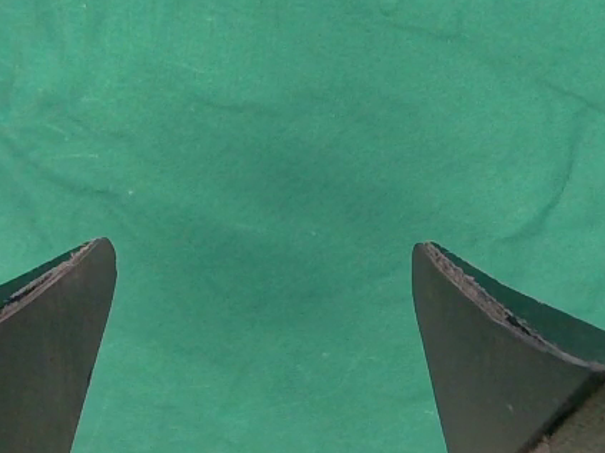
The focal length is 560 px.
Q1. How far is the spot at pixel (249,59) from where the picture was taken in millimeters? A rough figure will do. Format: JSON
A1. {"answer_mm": 265}

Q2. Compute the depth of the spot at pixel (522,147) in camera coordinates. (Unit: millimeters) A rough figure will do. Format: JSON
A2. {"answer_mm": 284}

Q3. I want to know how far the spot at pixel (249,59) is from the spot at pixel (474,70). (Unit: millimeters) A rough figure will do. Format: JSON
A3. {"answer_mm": 110}

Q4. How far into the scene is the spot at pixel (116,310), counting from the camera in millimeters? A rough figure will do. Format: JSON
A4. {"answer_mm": 288}

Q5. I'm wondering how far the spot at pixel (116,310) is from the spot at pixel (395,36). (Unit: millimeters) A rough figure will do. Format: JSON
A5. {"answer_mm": 196}

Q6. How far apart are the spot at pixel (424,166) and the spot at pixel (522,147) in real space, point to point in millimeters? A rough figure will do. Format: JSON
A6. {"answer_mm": 51}

